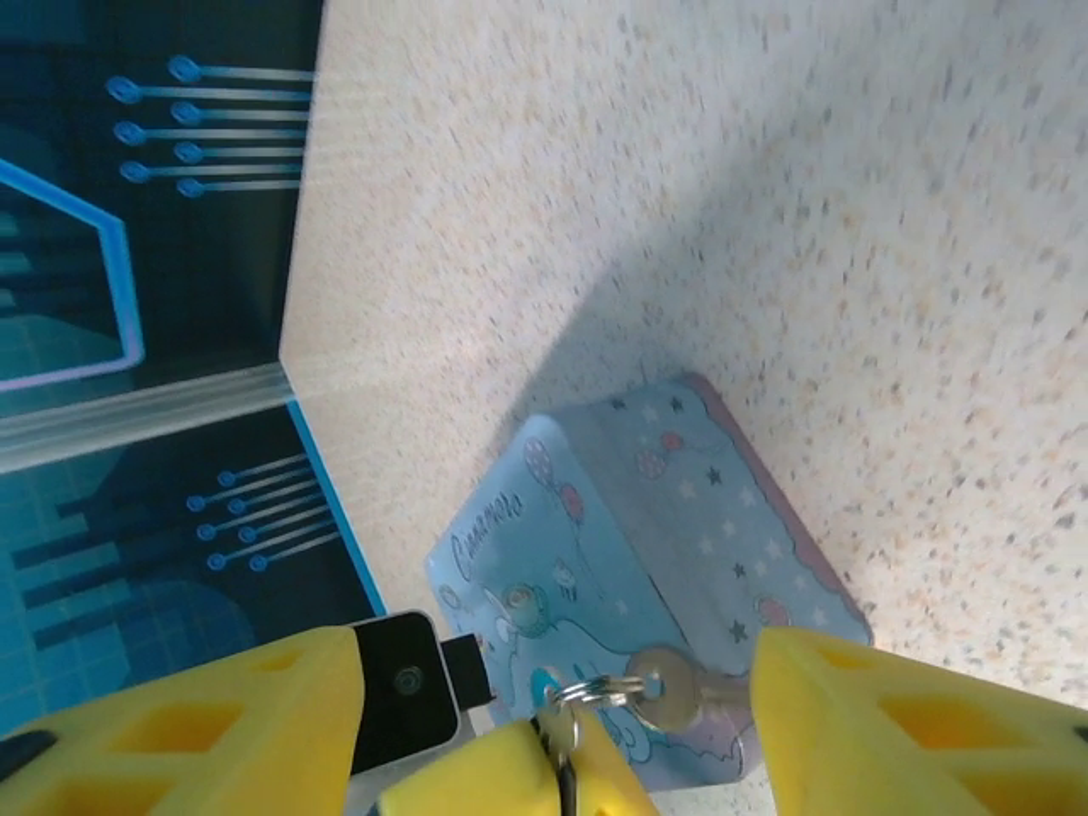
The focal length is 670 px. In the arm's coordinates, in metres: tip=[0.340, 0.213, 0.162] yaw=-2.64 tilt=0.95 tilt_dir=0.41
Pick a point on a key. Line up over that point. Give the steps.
Key: at (692, 689)
Where the gripper would land: (1021, 415)
Error right in the picture ≈ -0.037 m
Error up in the picture ≈ -0.079 m
Picture right, in the arm's axes = (cos(yaw), sin(yaw)) = (cos(-2.64), sin(-2.64)) = (-0.877, -0.481)
Picture up, in the arm's axes = (-sin(yaw), cos(yaw)) = (0.481, -0.877)
Move = error right × picture right + error up × picture up = -0.037 × (-0.877, -0.481) + (-0.079) × (0.481, -0.877) = (-0.006, 0.087) m
Goal = tip + move = (0.340, 0.213) + (-0.006, 0.087) = (0.334, 0.300) m
Distance to move = √((-0.006)² + 0.087²) = 0.087 m
Already lined up (within 0.02 m)? 0.087 ≥ 0.02, so no
